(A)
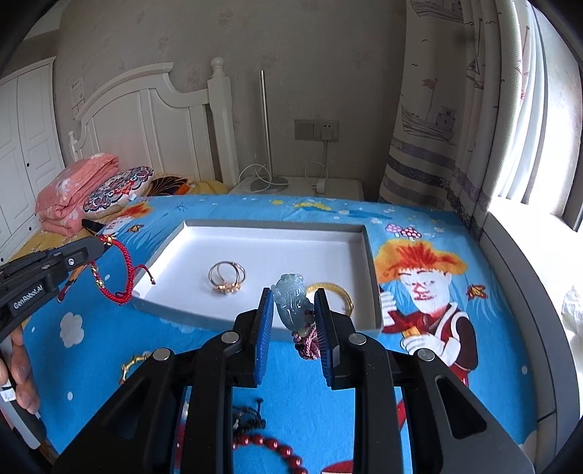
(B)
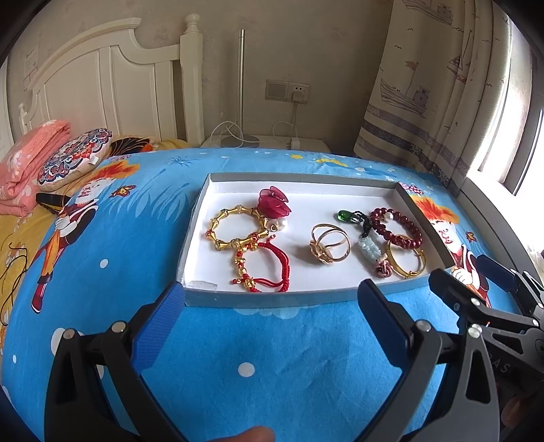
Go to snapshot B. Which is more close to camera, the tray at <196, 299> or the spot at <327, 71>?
the tray at <196, 299>
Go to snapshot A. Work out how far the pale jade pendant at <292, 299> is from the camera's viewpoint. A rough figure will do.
12 cm
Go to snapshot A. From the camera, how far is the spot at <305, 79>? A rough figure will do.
69 cm
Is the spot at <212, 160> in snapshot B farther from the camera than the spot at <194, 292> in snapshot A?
yes
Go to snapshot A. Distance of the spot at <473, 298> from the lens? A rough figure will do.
22 cm
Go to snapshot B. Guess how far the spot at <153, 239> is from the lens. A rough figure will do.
21 cm
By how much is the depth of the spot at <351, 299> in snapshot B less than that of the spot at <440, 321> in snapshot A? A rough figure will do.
3 cm
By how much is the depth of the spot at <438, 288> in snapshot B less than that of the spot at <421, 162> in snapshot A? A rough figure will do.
39 cm
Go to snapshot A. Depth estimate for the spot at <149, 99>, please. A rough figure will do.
76 cm
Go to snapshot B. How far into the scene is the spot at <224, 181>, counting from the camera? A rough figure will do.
27 cm
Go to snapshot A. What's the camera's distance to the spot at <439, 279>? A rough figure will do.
25 cm
